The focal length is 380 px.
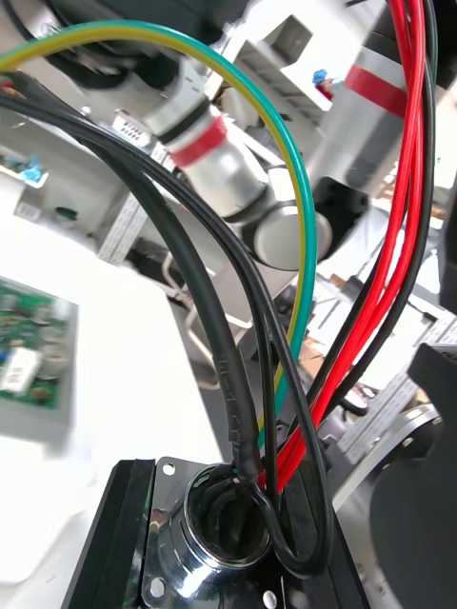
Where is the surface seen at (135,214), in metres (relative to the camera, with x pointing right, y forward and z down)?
(-0.563, 2.344, -0.557)

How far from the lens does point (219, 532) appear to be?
8.6 centimetres

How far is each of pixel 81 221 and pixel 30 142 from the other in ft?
1.82

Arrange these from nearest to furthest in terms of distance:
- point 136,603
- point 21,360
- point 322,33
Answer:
point 136,603 → point 21,360 → point 322,33

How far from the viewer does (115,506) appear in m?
0.09

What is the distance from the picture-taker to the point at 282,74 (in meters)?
2.42

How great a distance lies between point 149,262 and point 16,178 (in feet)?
3.01

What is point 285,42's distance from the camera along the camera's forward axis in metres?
2.23

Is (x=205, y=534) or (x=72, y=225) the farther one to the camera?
(x=72, y=225)

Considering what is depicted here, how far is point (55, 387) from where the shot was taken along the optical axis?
23.5 cm

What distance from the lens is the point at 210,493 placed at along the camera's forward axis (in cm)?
9.2

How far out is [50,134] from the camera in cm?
229.8

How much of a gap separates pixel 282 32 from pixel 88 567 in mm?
2741

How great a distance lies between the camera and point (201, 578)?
76mm

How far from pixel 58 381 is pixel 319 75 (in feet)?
9.27

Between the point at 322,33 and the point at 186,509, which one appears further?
the point at 322,33

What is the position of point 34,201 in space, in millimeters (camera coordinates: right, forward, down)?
(-1217, 2369, -652)

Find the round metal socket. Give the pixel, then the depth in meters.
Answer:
(211, 541), 0.082 meters
